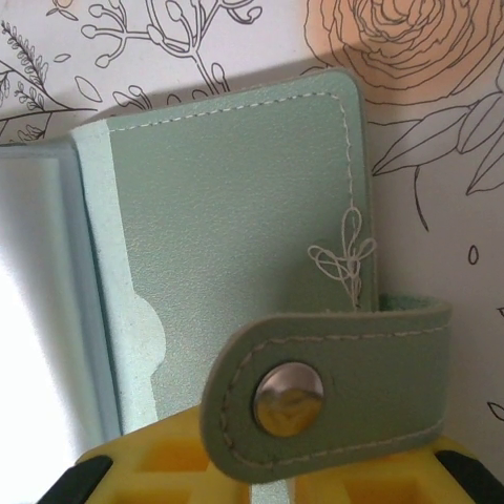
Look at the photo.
How far do I shift left or right to line up with the strap located at x=349, y=390? [metres]
Answer:
right 0.010 m
Which way, up or down in the wrist camera picture, should the jaws move so they point straight at the strap located at x=349, y=390?
Answer:
up
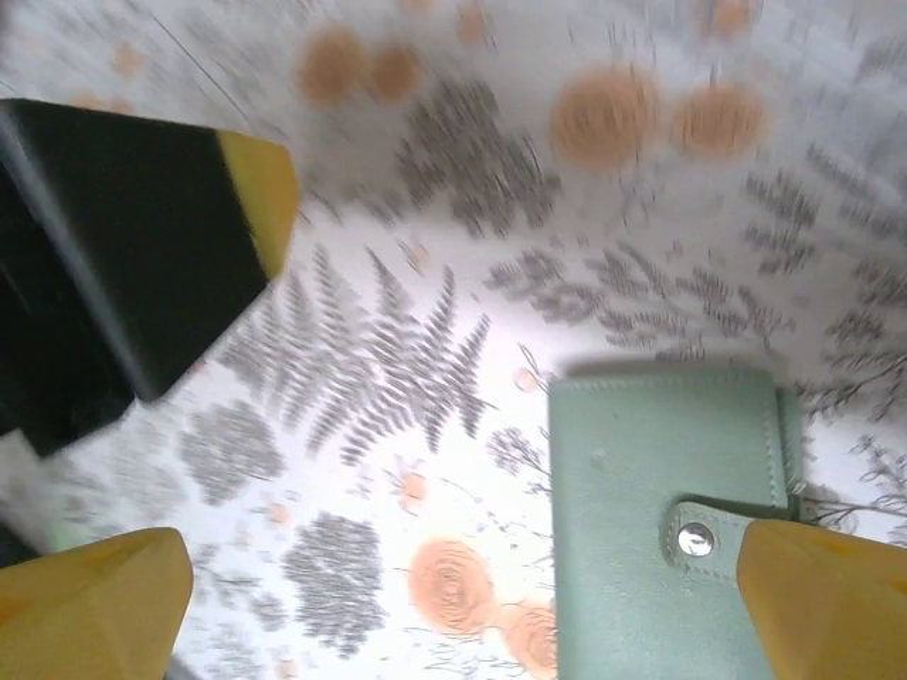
How far do I shift left or right to line up with the card holder located at x=645, y=524? [metres]
Answer:
right 0.062 m
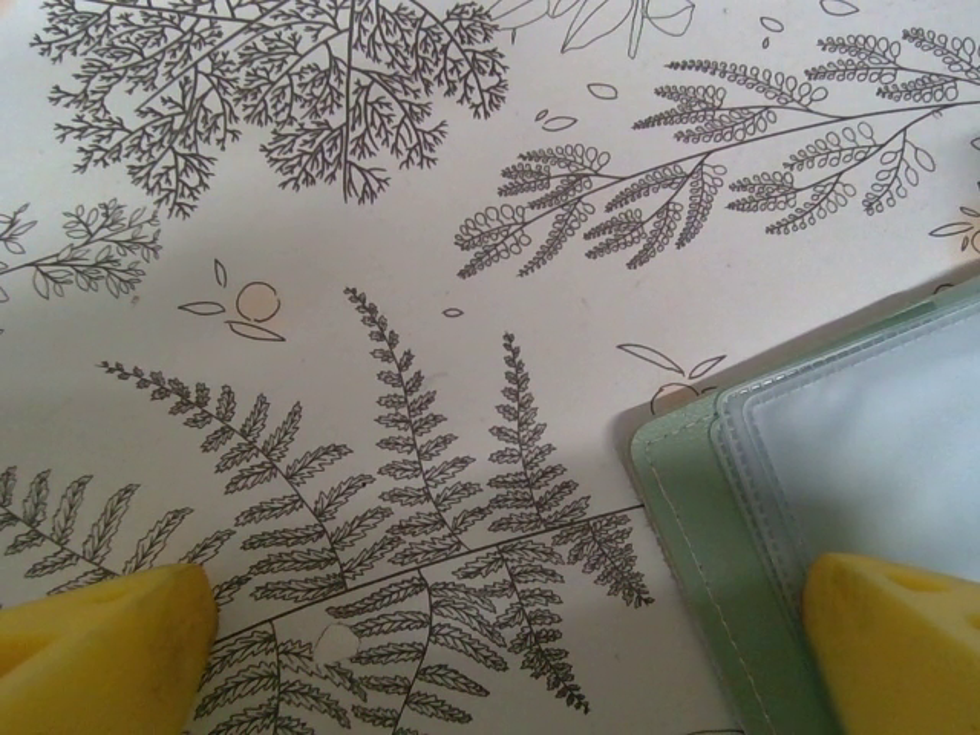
How far do I shift left or right to line up with the card holder located at x=689, y=490? [metres]
Answer:
right 0.030 m
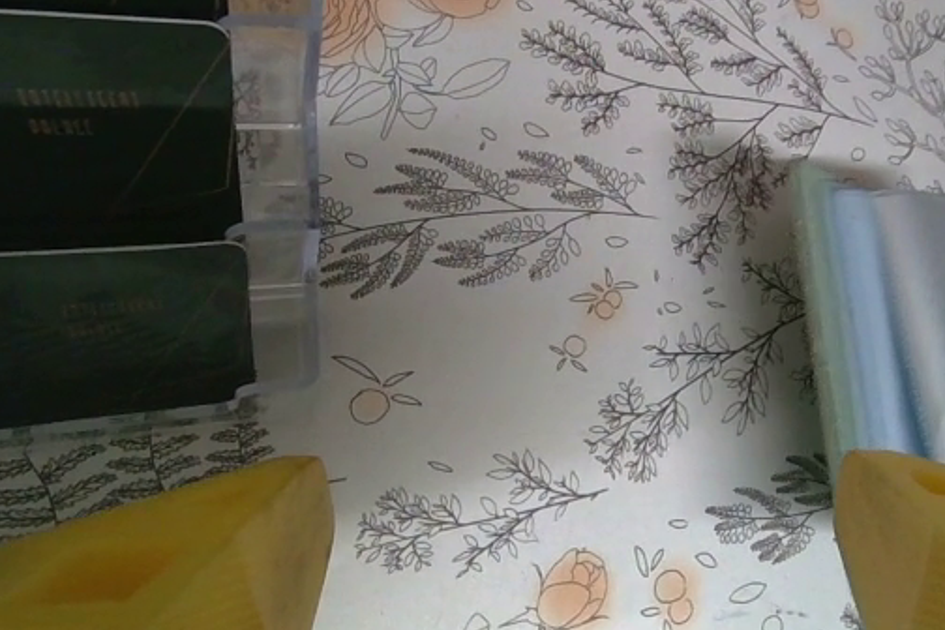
How far do I shift left or right to line up with the credit cards located at x=89, y=124? [metres]
Answer:
left 0.073 m
